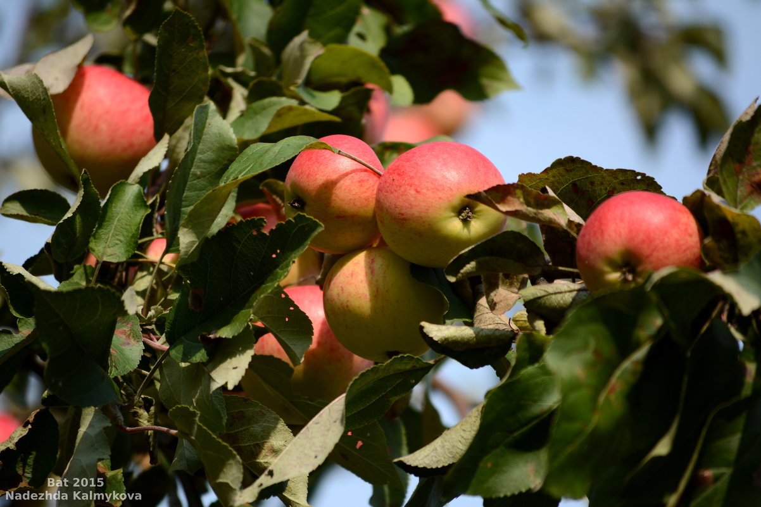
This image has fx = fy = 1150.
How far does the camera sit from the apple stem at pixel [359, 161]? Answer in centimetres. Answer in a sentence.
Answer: The apple stem at pixel [359, 161] is at a depth of 56.5 cm.
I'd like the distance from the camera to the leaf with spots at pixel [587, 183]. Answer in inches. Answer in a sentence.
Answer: The leaf with spots at pixel [587, 183] appears at a camera distance of 21.8 in.
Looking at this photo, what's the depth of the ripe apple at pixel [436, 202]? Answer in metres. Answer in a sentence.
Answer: The ripe apple at pixel [436, 202] appears at a camera distance of 0.535 m.
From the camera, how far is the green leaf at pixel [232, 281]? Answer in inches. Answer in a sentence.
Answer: In this image, the depth of the green leaf at pixel [232, 281] is roughly 21.3 in.
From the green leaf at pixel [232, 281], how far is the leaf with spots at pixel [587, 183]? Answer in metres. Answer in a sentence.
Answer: The distance of the green leaf at pixel [232, 281] from the leaf with spots at pixel [587, 183] is about 0.176 m.
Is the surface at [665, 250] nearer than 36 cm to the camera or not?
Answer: No.
